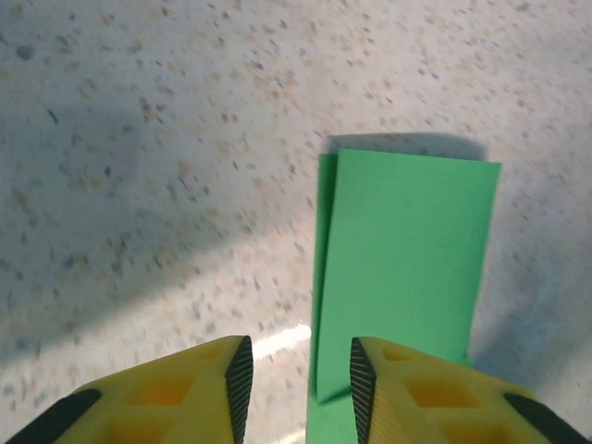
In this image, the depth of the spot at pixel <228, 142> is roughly 11.1 cm.
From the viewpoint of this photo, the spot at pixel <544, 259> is 22.4 cm away.
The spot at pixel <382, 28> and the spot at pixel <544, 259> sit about 18.1 cm from each other.
